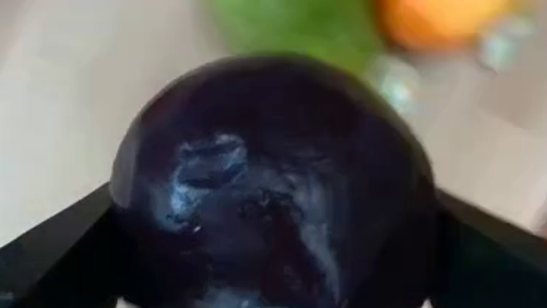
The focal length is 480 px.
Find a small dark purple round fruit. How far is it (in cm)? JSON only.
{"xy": [274, 185], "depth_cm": 7.4}
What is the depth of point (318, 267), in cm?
7.1
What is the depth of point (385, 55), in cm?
25.4
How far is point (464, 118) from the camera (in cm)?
28.1
